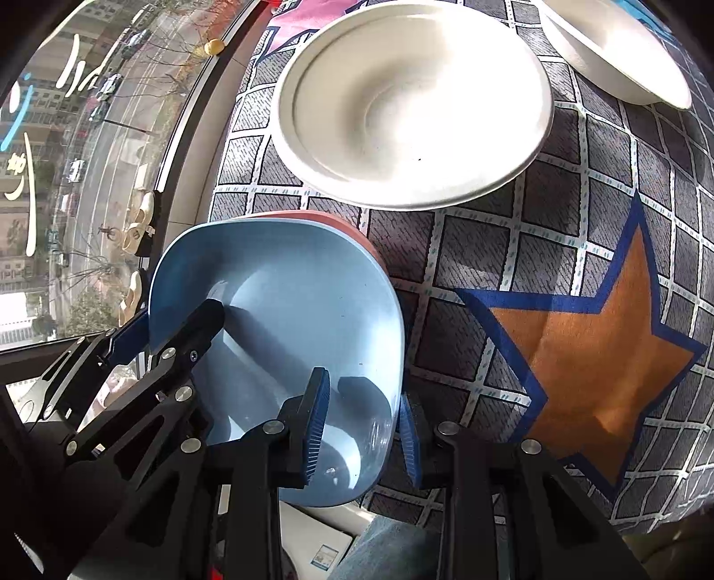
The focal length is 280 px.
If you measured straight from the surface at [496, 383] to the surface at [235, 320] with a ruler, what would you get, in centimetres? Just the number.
16.4
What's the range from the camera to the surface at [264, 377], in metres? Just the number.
0.143
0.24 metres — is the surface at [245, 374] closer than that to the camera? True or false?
True.
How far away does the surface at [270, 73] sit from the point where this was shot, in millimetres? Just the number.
195
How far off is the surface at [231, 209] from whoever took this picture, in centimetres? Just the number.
21.5
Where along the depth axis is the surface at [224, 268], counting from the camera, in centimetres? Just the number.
13.7
